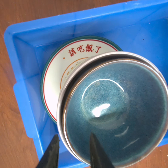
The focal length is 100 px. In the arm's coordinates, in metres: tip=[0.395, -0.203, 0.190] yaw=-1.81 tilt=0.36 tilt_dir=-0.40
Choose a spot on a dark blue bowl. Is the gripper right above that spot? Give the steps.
Dark blue bowl: pixel (113, 108)
Spot straight below the gripper: (69, 93)
Offset right in the image: about 0.079 m
Offset up in the image: about -0.007 m
Image right, in the arm's axes = (cos(yaw), sin(yaw)) = (cos(-1.81), sin(-1.81)) = (-0.237, -0.972)
Image up, in the arm's axes = (-sin(yaw), cos(yaw)) = (0.972, -0.237)
Move = offset right * image right + offset up * image up = 0.079 * (-0.237, -0.972) + (-0.007) * (0.972, -0.237) = (-0.026, -0.075) m
New position = tip + move = (0.395, -0.203) + (-0.026, -0.075) = (0.369, -0.278) m
Distance to move = sqrt((-0.026)^2 + (-0.075)^2) = 0.079 m
Lined up (within 0.02 m)? 0.079 >= 0.02, so no
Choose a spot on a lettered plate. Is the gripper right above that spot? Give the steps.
Lettered plate: pixel (58, 73)
Spot straight below the gripper: (69, 93)
Offset right in the image: about -0.027 m
Offset up in the image: about 0.050 m
Image right, in the arm's axes = (cos(yaw), sin(yaw)) = (cos(-1.81), sin(-1.81)) = (-0.237, -0.972)
Image up, in the arm's axes = (-sin(yaw), cos(yaw)) = (0.972, -0.237)
Move = offset right * image right + offset up * image up = -0.027 * (-0.237, -0.972) + 0.050 * (0.972, -0.237) = (0.055, 0.014) m
New position = tip + move = (0.395, -0.203) + (0.055, 0.014) = (0.450, -0.189) m
Distance to move = sqrt(0.055^2 + 0.014^2) = 0.057 m
Lined up (within 0.02 m)? 0.057 >= 0.02, so no
